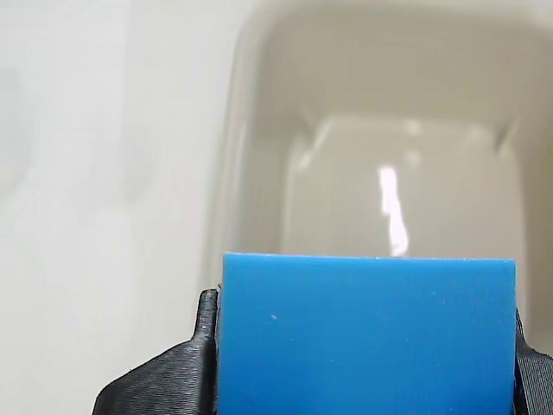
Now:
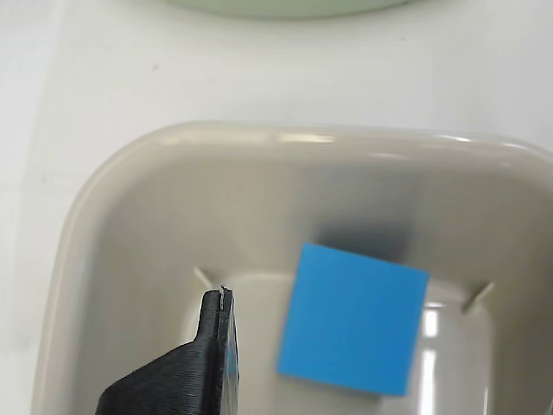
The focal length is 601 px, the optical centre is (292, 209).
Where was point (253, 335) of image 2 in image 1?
[343, 166]
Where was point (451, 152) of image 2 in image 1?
[493, 25]
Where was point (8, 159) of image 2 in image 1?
[113, 47]
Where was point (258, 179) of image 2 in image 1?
[368, 36]
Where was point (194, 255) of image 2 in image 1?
[302, 102]
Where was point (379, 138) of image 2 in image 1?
[449, 13]
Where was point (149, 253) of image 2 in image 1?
[280, 91]
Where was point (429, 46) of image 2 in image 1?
out of view
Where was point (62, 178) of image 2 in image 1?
[169, 59]
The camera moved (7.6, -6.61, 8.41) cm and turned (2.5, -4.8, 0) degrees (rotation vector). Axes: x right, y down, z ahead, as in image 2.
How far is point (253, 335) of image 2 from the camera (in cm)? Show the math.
Same point in image 1: (343, 166)
Lens distortion: small
Corrected for the turn = (343, 166) rotated by (-2.5, 4.8, 0) degrees = (394, 192)
Parallax in y = 192 - 335 = -143 px
Pixels from centre = 192 - 209 = -17 px
Depth = (focal length * move down - pixels from centre * move ahead) / parallax = (601 * (-6.61) - (-17) * 8.41) / (-143) = (-3972.61 - (-142.97)) / (-143) = -3829.64 / (-143) = 26.8 cm
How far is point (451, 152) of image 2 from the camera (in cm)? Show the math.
Same point in image 1: (493, 25)
Lens distortion: too large to triangulate
Depth by eye ≈ 19.2 cm
